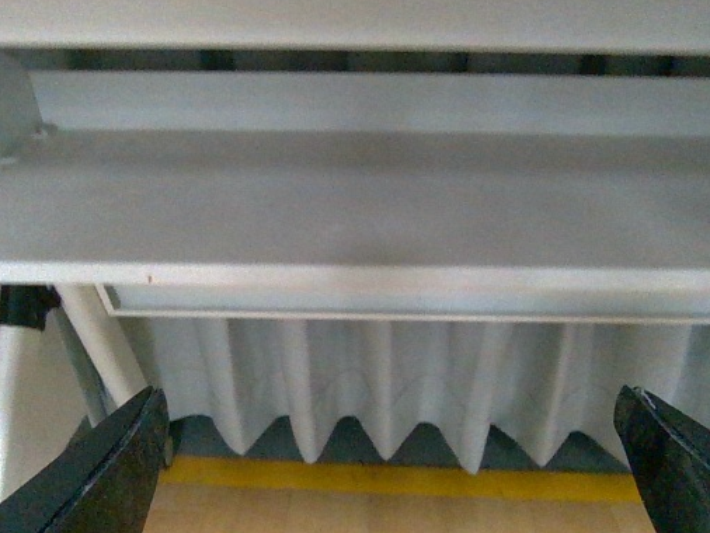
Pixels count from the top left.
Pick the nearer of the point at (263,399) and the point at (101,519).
the point at (101,519)
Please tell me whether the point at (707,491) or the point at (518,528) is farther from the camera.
the point at (518,528)
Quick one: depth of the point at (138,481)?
8.6 centimetres
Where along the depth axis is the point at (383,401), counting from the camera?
78.3 centimetres
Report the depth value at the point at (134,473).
8.5 centimetres
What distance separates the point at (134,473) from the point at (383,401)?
72.0 centimetres
